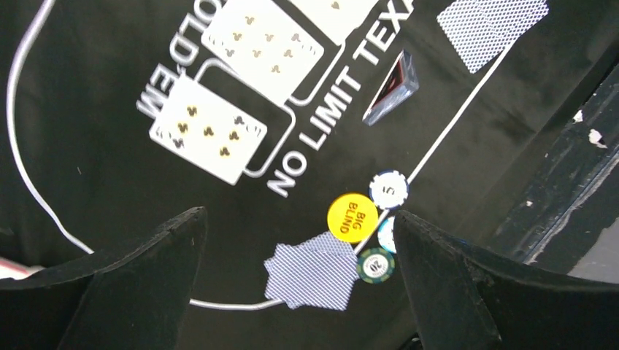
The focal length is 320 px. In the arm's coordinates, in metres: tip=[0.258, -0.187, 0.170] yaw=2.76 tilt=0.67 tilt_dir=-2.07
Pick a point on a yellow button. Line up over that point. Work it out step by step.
Yellow button: at (353, 213)
Where the gripper would land: (285, 162)
Offset right in the image ~ 0.067 m
Offset up in the image ~ -0.051 m
Image right, in the arm's axes = (cos(yaw), sin(yaw)) = (cos(2.76), sin(2.76)) = (-0.928, 0.372)
Image up, in the arm's axes = (-sin(yaw), cos(yaw)) = (-0.372, -0.928)
Move = offset right * image right + offset up * image up = 0.067 * (-0.928, 0.372) + (-0.051) * (-0.372, -0.928) = (-0.043, 0.072) m
New position = tip + move = (0.258, -0.187) + (-0.043, 0.072) = (0.215, -0.115) m
Distance to move = sqrt((-0.043)**2 + 0.072**2) = 0.084 m
Lined up already (within 0.02 m)? 0.084 >= 0.02, so no
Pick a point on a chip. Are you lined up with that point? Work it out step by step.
Chip: at (377, 262)
Where the gripper would land: (285, 162)
Offset right in the image ~ 0.094 m
Offset up in the image ~ -0.106 m
Image right, in the arm's axes = (cos(yaw), sin(yaw)) = (cos(2.76), sin(2.76)) = (-0.928, 0.372)
Image up, in the arm's axes = (-sin(yaw), cos(yaw)) = (-0.372, -0.928)
Move = offset right * image right + offset up * image up = 0.094 * (-0.928, 0.372) + (-0.106) * (-0.372, -0.928) = (-0.048, 0.133) m
New position = tip + move = (0.258, -0.187) + (-0.048, 0.133) = (0.210, -0.054) m
Distance to move = sqrt((-0.048)**2 + 0.133**2) = 0.141 m
Lined up (within 0.02 m)? 0.141 >= 0.02, so no
